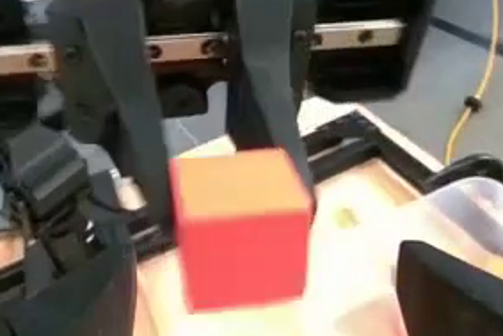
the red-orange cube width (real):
3.1 centimeters.
